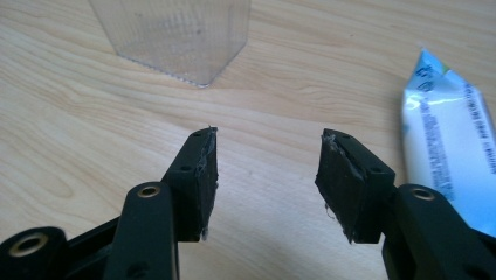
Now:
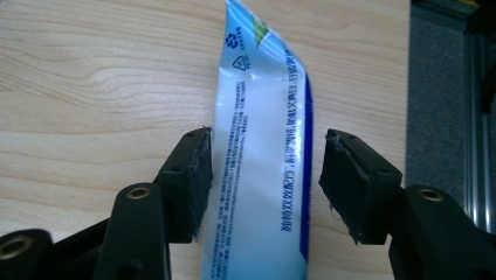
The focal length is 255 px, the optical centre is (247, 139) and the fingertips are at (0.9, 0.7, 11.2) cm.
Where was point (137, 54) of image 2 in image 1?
[331, 81]
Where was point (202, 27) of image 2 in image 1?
[373, 73]
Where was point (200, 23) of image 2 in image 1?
[371, 71]
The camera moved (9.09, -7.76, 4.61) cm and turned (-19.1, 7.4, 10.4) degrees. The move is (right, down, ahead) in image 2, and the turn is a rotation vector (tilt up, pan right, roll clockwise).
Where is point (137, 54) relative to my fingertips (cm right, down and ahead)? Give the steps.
In image 1: (331, 81)
Lens distortion: small
Corrected for the turn = (331, 81) rotated by (19.1, -7.4, -10.4) degrees = (284, -29)
Disparity in x = 284 - 137 = 147 px
Pixels from centre = 284 - 247 = 37 px
Depth = (focal length * move right - pixels from centre * move ahead) / disparity = (255 * 9.09 - 37 * 4.61) / 147 = (2317.95 - 170.57) / 147 = 2147.38 / 147 = 14.6 cm
Right of the camera = (x - centre x) * depth / focal length = (137 - 247) * 14.6 / 255 = -6.3 cm
Down from the camera = (y - centre y) * depth / focal length = (54 - 139) * 14.6 / 255 = -4.9 cm
From the fingertips = (right, down, depth) - fingertips = (-6.3, -4.9, 14.6) - (0.9, 0.7, 11.2) = (-7.2, -5.6, 3.4) cm
If I closed now, would that point be between the fingertips? no
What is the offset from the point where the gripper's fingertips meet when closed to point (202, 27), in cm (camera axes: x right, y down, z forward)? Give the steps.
In image 1: (373, 73)
Lens distortion: small
Corrected for the turn = (373, 73) rotated by (19.1, -7.4, -10.4) degrees = (328, -46)
Disparity in x = 328 - 202 = 126 px
Pixels from centre = 328 - 247 = 81 px
Depth = (focal length * move right - pixels from centre * move ahead) / disparity = (255 * 9.09 - 81 * 4.61) / 126 = (2317.95 - 373.41) / 126 = 1944.54 / 126 = 15.4 cm
Right of the camera = (x - centre x) * depth / focal length = (202 - 247) * 15.4 / 255 = -2.7 cm
Down from the camera = (y - centre y) * depth / focal length = (27 - 139) * 15.4 / 255 = -6.8 cm
From the fingertips = (right, down, depth) - fingertips = (-2.7, -6.8, 15.4) - (0.9, 0.7, 11.2) = (-3.6, -7.5, 4.2) cm
If I closed now, would that point be between the fingertips? no
